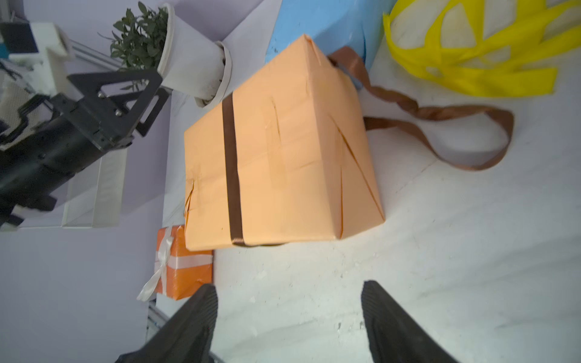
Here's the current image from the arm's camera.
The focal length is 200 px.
Tell me whether the dark brown ribbon at (343,58) is left or right of the end effector.
[1] right
[2] left
1
Would moving the gripper 3.7 inches in its pointing direction leave it still before the light blue box at (339,23)?
[1] Yes
[2] No
1
lateral/vertical alignment correction for the light blue box at (339,23)
[1] right 2.2 inches and up 5.1 inches
[2] left 2.2 inches and up 5.1 inches
[3] left 2.2 inches and down 5.1 inches
[4] right 2.2 inches and down 5.1 inches
1
From where this photo was taken, how far away is the dark brown ribbon at (343,58)?
[1] 14.7 inches
[2] 26.7 inches
[3] 8.1 inches
3
Tell me whether the dark brown ribbon at (343,58) is above or below the gripper axis in the wrist view, and how far.
[1] down 3.8 inches
[2] up 3.8 inches
2
